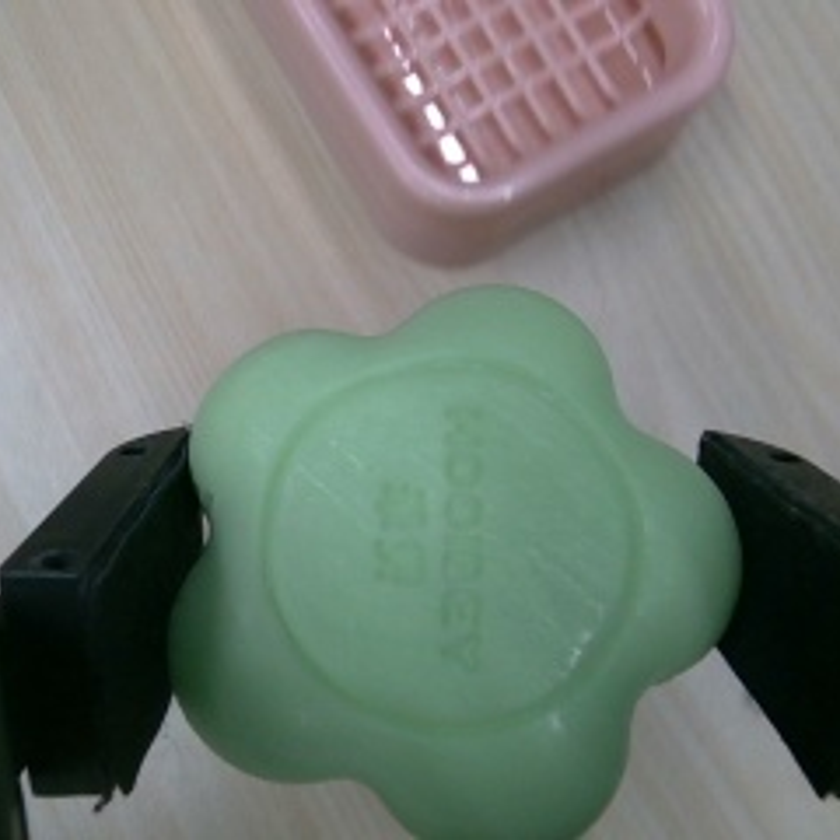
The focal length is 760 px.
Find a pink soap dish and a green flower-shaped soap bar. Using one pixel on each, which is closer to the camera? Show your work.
Pink soap dish: at (491, 103), depth ≈ 17.7 cm
Green flower-shaped soap bar: at (467, 572), depth ≈ 7.0 cm
Comparison: 7.0 < 17.7
Answer: green flower-shaped soap bar
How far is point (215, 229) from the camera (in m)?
0.189
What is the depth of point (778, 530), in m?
0.078
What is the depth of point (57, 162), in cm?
18.9
